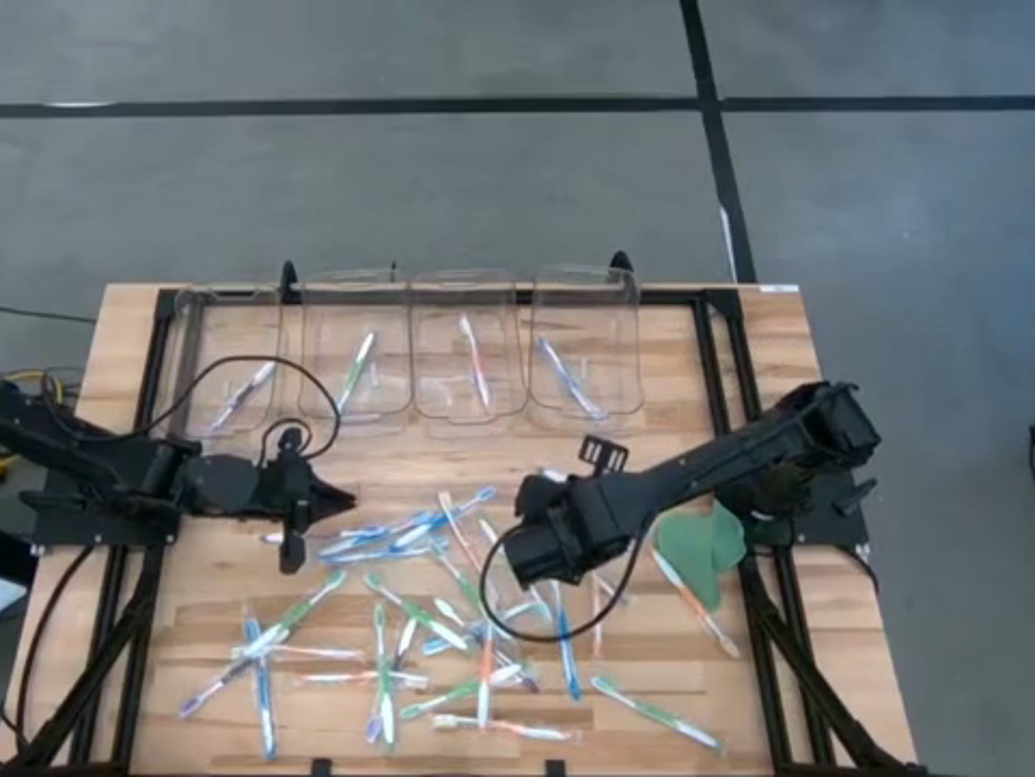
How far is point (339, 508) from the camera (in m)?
0.883
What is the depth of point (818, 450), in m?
0.629
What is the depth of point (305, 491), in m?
0.803
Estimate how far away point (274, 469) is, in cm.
82.0
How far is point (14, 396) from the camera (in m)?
0.722
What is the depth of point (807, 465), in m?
0.651
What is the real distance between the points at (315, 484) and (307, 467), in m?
0.061
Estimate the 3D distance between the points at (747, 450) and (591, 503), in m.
0.151
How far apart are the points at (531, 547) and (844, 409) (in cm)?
33.3
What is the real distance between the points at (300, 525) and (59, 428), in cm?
29.2
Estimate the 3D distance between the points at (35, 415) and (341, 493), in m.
0.362
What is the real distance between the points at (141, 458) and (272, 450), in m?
0.146
